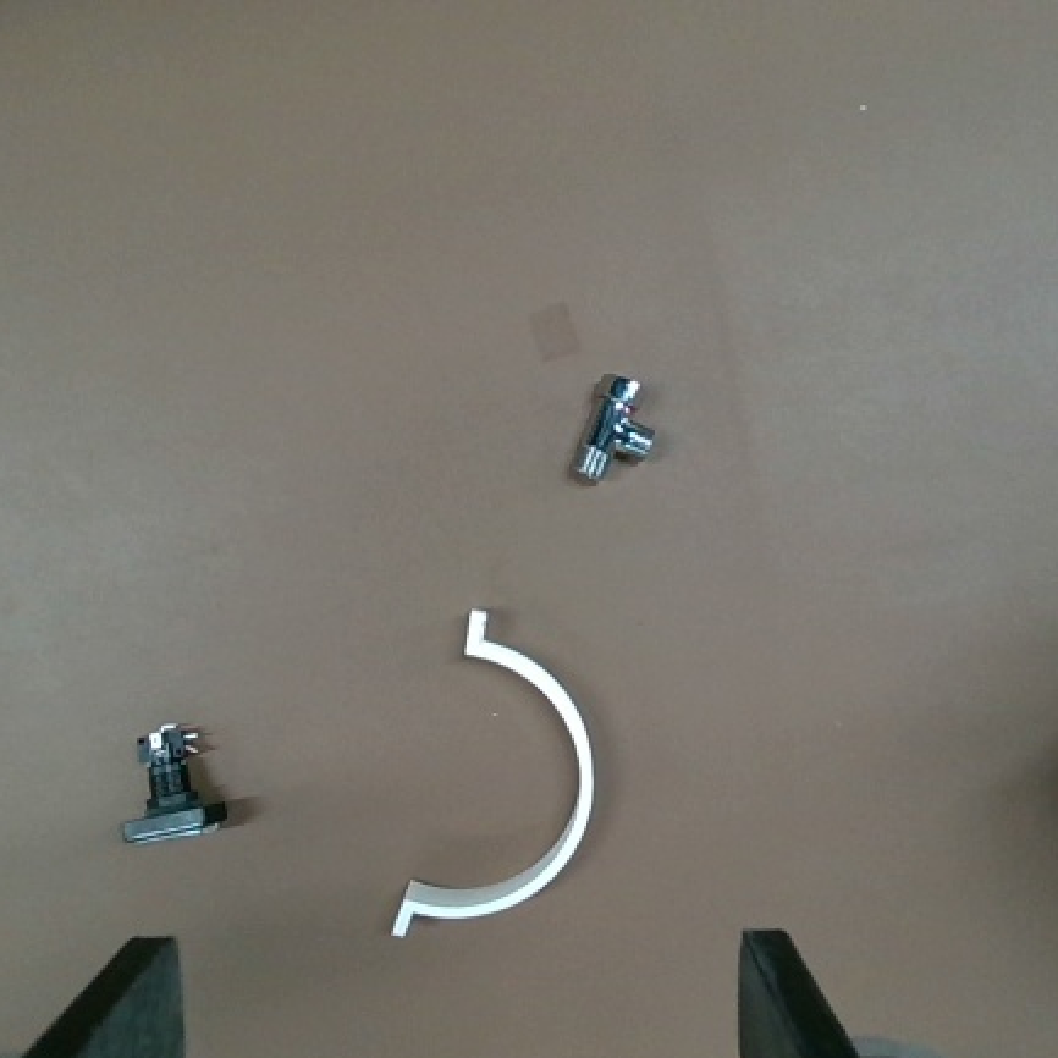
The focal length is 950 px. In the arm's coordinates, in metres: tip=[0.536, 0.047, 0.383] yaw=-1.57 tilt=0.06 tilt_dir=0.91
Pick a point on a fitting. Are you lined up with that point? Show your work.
Fitting: at (612, 431)
Spot straight below the gripper: (539, 669)
Gap right in the image: about 0.044 m
Gap up in the image: about 0.134 m
Image right, in the arm's axes = (cos(yaw), sin(yaw)) = (cos(-1.57), sin(-1.57)) = (0.001, -1.000)
Image up, in the arm's axes = (-sin(yaw), cos(yaw)) = (1.000, 0.001)
Move = gap right * image right + gap up * image up = 0.044 * (0.001, -1.000) + 0.134 * (1.000, 0.001) = (0.134, -0.044) m
Goal = tip + move = (0.536, 0.047) + (0.134, -0.044) = (0.670, 0.003) m
Length of the move = sqrt(0.134^2 + (-0.044)^2) = 0.141 m
Lined up (within 0.02 m)? 0.141 >= 0.02, so no
